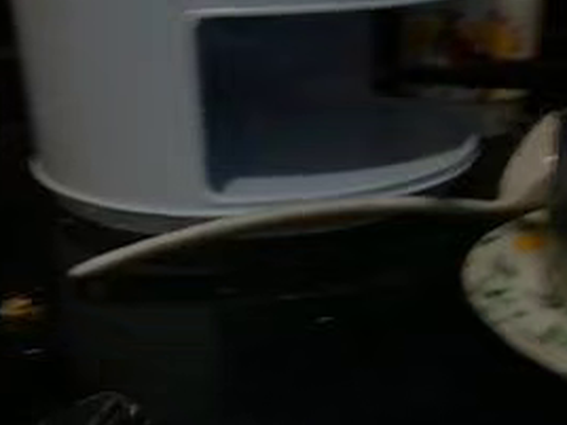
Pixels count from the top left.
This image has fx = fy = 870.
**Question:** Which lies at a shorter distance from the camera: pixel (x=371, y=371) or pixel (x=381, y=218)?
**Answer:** Pixel (x=371, y=371)

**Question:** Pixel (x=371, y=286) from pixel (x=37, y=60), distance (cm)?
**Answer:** About 18.6 centimeters

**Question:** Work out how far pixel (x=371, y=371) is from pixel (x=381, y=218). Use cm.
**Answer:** About 12.5 centimeters

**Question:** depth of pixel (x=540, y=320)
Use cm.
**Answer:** About 29.1 centimeters

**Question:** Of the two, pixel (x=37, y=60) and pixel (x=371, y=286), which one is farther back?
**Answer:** Pixel (x=37, y=60)

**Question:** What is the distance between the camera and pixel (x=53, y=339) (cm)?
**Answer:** About 30.5 centimeters

